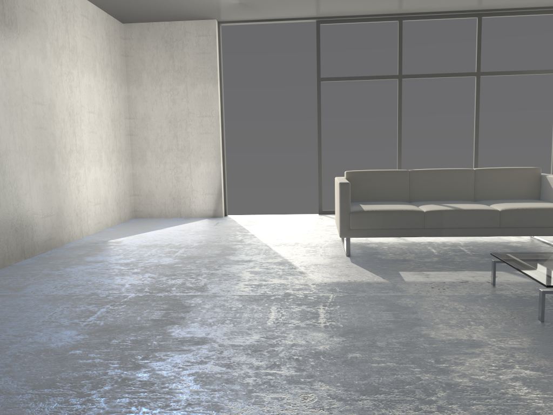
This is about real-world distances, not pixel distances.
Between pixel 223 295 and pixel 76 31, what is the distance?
3.53 meters

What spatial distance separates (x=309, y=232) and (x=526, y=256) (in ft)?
7.89

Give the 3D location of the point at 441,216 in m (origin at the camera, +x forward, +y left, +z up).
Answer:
(3.71, -1.28, -0.07)

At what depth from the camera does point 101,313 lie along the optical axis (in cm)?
259

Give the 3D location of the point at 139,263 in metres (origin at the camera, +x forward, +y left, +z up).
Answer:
(3.75, 1.08, -0.44)

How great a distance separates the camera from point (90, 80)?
5.20 metres

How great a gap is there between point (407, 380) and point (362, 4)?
4.81 m

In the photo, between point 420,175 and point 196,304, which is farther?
point 420,175

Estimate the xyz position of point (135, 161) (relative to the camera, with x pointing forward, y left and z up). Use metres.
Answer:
(6.29, 1.85, 0.61)

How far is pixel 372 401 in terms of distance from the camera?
5.33 feet

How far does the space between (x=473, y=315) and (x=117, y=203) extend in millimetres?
4549

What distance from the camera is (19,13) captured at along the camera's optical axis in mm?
3945

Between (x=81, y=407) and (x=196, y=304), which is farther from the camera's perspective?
(x=196, y=304)

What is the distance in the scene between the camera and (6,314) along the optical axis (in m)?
2.60

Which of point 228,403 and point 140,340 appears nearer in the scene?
point 228,403

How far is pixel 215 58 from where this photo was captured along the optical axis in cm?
605

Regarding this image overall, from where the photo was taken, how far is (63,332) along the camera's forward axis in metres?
2.32

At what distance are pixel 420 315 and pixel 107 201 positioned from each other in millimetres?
4180

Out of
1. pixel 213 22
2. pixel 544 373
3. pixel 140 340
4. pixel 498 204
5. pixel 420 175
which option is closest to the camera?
pixel 544 373

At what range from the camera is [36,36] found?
4.18 metres

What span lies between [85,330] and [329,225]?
11.4 ft

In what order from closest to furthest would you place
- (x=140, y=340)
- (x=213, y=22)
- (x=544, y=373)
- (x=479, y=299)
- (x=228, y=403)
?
(x=228, y=403) < (x=544, y=373) < (x=140, y=340) < (x=479, y=299) < (x=213, y=22)

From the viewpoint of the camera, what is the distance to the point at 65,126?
15.2 feet
